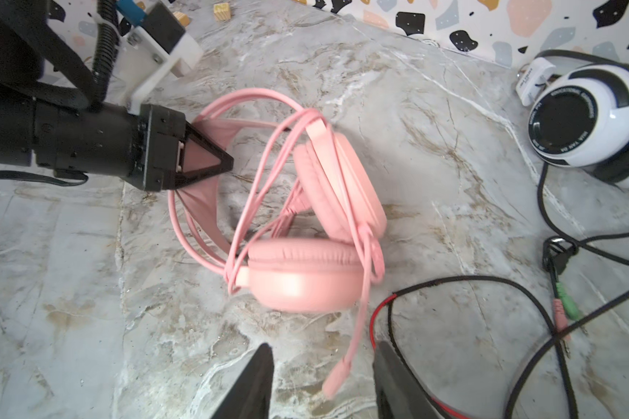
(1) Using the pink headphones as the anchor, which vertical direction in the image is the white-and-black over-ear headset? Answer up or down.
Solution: up
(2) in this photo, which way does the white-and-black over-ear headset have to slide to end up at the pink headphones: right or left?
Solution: left
